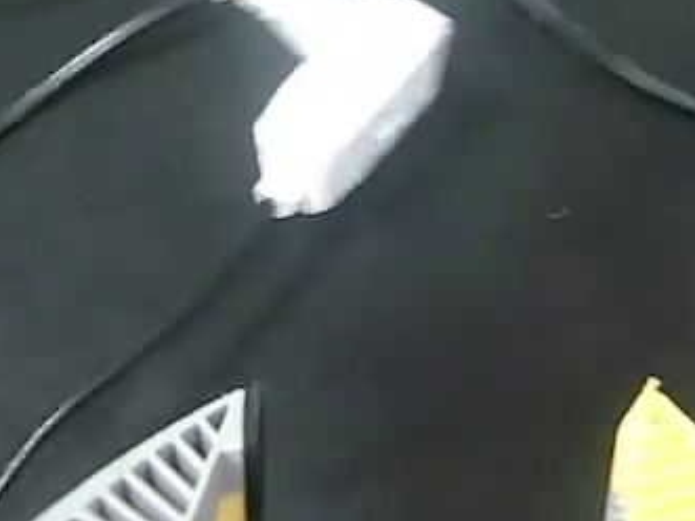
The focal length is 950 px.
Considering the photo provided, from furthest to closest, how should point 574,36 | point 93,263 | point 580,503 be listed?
point 574,36 > point 93,263 > point 580,503

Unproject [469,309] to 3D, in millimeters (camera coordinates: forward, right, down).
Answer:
(217, 27, 11)

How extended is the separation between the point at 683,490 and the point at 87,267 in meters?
0.151

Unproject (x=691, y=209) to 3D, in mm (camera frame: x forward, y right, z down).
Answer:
(224, 79, -12)

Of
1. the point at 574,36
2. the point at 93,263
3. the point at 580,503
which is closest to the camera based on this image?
the point at 580,503

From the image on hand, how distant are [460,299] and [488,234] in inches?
0.68

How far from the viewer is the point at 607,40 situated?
242 mm

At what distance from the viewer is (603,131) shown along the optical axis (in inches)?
9.15

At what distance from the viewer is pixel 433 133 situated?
23.3cm

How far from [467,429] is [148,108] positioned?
111 mm

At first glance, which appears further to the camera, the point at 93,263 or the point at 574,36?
the point at 574,36

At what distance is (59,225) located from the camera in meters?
0.226

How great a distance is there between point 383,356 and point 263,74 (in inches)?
3.12

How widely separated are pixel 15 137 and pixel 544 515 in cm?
15.3

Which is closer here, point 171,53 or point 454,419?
point 454,419

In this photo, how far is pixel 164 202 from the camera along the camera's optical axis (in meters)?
0.228

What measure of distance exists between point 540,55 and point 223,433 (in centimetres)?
15.7

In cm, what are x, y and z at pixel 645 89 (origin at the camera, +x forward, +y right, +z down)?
(23.6, 7.2, -4.2)

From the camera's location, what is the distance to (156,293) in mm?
219

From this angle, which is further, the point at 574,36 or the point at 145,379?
the point at 574,36

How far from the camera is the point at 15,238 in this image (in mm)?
225

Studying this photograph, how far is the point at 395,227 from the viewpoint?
224 millimetres

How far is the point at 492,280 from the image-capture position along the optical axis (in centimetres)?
21.9
